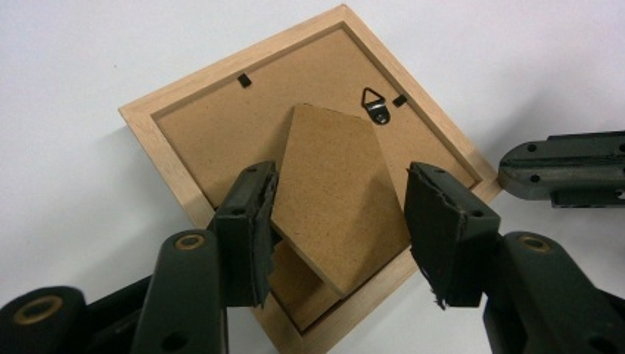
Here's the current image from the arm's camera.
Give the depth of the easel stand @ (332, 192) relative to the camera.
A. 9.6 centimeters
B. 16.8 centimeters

A.

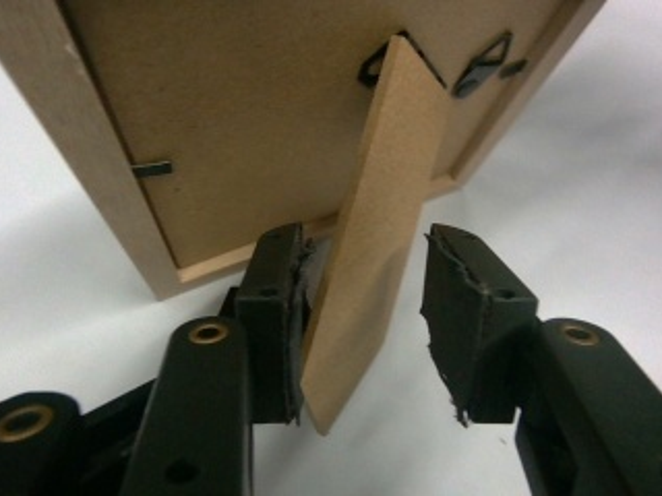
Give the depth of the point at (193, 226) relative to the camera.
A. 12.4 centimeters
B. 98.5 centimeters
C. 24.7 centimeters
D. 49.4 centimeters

A.

